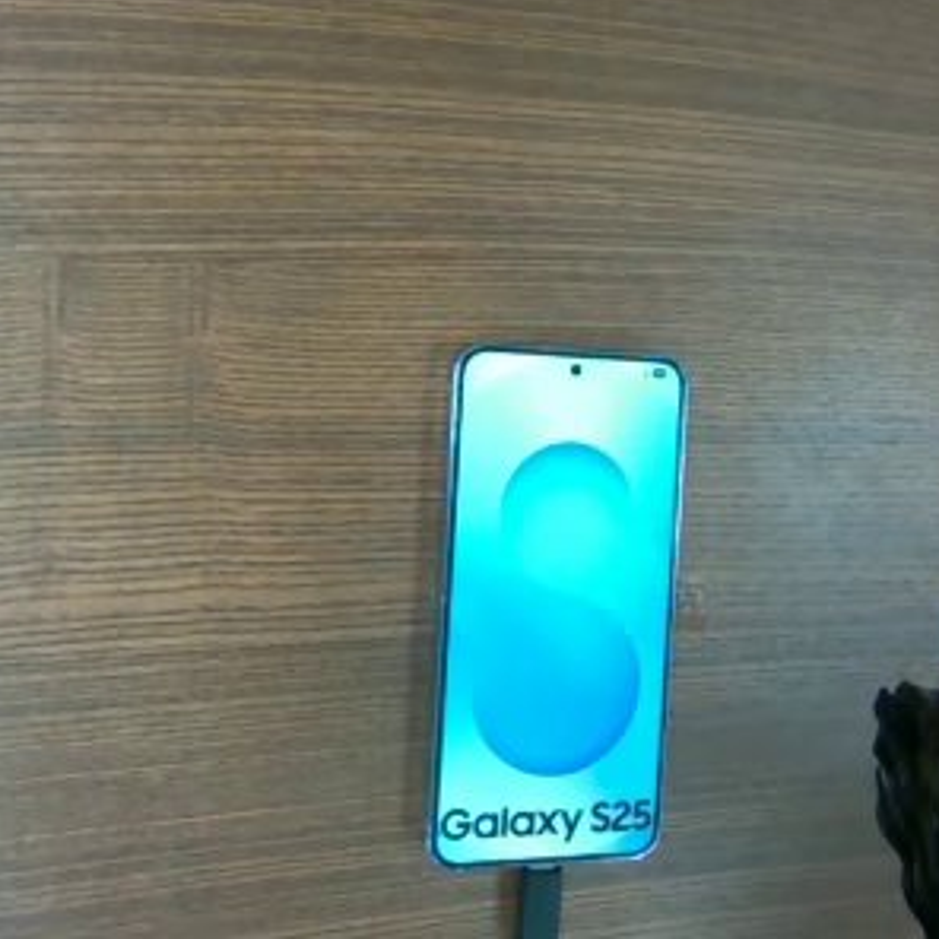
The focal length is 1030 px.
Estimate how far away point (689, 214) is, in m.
0.313
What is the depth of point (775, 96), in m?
0.322
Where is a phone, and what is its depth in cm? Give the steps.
Pixel: (566, 417)
Endpoints: (545, 860), (572, 353)
Apparent size = √((572 - 545)² + (860 - 353)²) = 508 px
Physical size ≈ 14.4 cm
Depth = focal length × physical size / apparent size = 1030 × 14.4 / 508 = 29.2 cm
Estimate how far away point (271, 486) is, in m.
0.279
